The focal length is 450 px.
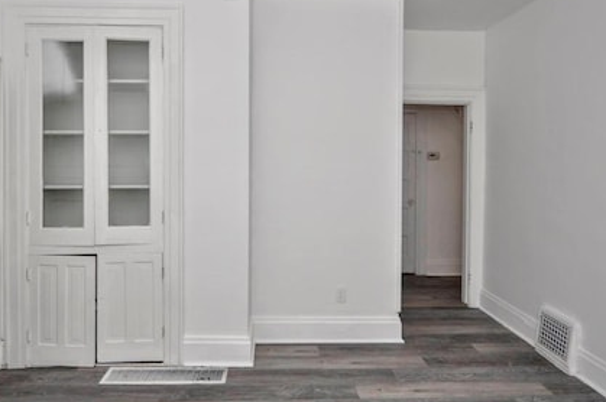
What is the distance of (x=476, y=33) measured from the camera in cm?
422

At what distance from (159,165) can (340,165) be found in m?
1.37

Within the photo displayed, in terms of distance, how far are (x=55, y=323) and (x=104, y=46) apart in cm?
190

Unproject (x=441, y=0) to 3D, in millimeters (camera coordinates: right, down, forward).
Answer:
(1076, -1560, 3416)

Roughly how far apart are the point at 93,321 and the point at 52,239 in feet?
2.04

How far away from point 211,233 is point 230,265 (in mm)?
255

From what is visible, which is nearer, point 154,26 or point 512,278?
point 154,26

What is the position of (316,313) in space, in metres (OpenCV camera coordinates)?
(0.10, 0.88, 3.61)

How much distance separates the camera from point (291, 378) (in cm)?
299

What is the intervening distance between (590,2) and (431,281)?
139 inches

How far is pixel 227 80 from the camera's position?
118 inches

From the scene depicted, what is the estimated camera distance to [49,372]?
301cm

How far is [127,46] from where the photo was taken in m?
2.99

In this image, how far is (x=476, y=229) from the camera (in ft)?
14.3

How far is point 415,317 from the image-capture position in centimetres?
421

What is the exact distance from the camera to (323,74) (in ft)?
11.3

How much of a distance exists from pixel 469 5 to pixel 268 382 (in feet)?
10.4

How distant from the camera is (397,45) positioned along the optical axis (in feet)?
11.3

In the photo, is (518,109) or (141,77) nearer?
(141,77)

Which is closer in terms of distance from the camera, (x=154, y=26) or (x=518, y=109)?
(x=154, y=26)

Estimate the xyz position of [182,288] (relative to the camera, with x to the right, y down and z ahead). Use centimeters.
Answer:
(-82, 59, 309)
